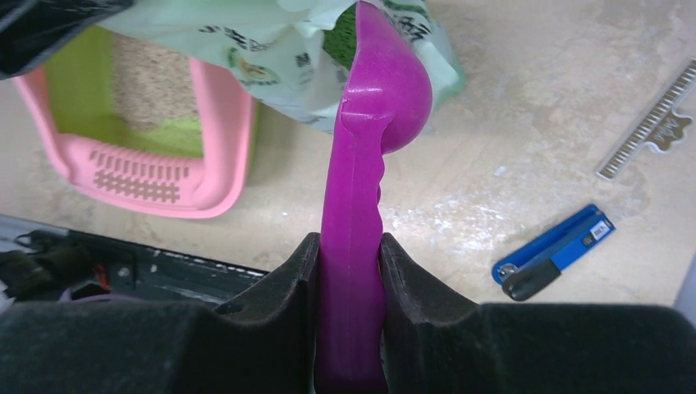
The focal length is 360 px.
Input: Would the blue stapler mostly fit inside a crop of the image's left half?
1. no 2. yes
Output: 1.
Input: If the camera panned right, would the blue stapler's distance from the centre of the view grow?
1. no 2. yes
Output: 1.
